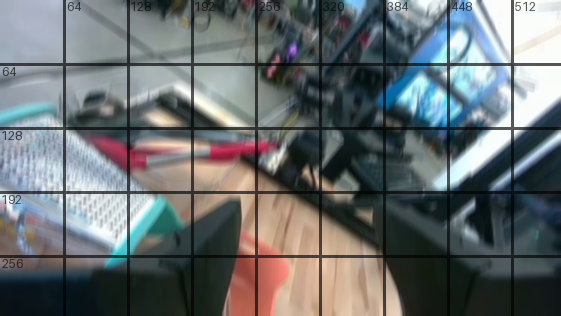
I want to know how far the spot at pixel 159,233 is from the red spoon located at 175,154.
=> About 129 mm.
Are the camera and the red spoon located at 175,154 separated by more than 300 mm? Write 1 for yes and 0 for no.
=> 1
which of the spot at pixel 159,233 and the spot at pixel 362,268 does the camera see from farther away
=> The spot at pixel 362,268.
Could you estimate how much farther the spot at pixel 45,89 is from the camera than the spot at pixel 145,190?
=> About 1354 mm.
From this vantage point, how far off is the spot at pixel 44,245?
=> About 296 mm.
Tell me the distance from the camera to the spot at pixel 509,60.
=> About 1094 mm.
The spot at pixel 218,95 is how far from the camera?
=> About 3064 mm.
